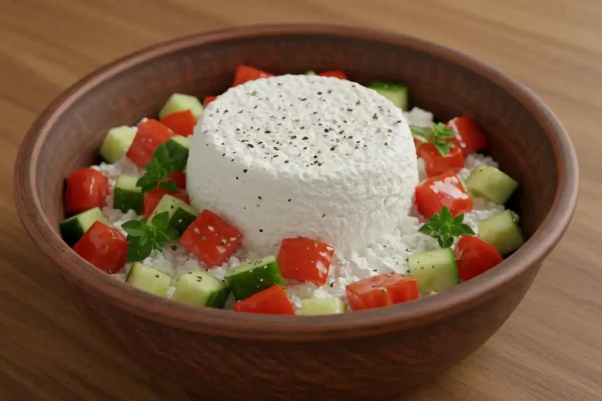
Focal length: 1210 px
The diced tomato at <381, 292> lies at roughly 37.7 cm from the camera.
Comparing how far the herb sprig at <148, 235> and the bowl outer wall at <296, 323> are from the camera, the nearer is the bowl outer wall.
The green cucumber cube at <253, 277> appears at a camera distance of 38.7 cm.
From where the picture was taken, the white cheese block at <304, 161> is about 41.1 cm away.
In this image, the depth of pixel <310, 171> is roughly 40.4 cm.
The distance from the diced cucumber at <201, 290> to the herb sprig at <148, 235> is 3.3 cm.
